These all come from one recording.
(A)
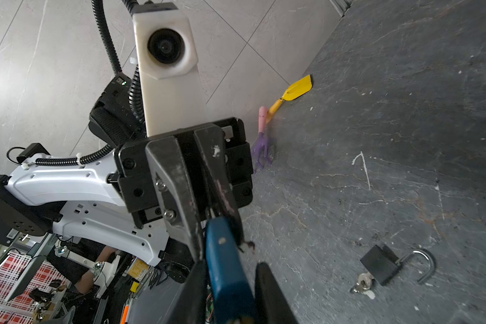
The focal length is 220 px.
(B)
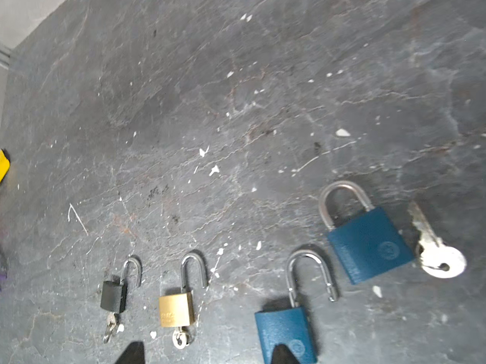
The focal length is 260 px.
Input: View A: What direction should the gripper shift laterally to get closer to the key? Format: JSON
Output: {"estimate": "right"}
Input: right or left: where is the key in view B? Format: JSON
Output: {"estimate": "left"}
